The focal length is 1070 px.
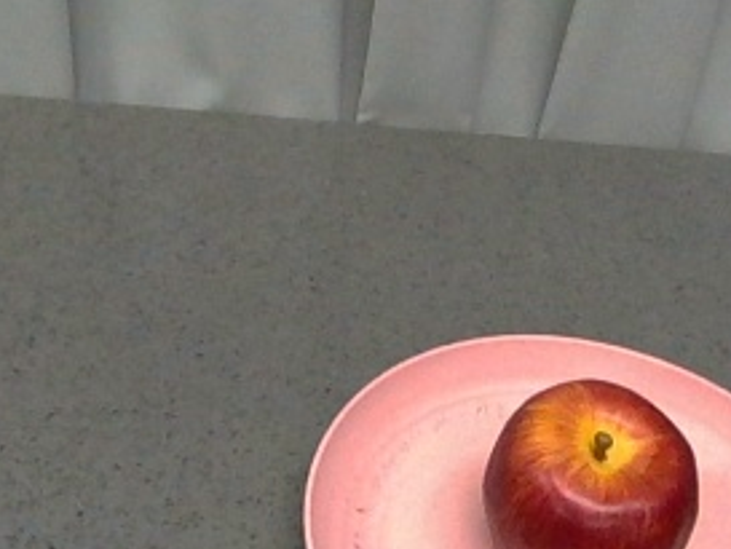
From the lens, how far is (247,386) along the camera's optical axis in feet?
1.714

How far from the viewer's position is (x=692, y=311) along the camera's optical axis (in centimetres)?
60.8

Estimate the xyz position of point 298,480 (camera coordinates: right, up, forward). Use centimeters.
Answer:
(-3.0, -9.0, 47.4)

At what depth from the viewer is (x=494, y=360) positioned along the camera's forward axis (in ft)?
1.684

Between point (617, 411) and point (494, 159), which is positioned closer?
point (617, 411)

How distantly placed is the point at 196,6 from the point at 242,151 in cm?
10.3

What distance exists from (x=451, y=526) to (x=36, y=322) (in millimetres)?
239

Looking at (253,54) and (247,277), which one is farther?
(253,54)

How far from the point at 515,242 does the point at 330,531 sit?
0.269 metres

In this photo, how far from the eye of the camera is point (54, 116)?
0.727m

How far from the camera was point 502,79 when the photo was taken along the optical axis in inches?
28.79

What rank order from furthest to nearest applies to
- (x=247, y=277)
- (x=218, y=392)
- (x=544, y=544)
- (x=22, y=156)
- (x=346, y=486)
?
(x=22, y=156), (x=247, y=277), (x=218, y=392), (x=346, y=486), (x=544, y=544)

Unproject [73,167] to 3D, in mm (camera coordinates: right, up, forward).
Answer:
(-187, 69, 673)

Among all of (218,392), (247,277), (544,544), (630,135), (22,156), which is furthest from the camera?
(630,135)

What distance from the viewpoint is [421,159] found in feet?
2.358

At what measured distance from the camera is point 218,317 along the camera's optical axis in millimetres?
563

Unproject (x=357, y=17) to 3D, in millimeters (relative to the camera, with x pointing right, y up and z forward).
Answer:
(-6, 172, 710)

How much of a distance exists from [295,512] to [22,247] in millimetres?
244

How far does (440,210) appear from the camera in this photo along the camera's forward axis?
2.198 ft

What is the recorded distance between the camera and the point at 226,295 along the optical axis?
57.9cm

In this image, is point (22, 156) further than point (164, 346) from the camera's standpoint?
Yes

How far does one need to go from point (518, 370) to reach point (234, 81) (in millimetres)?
327

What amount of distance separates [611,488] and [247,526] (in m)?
0.152
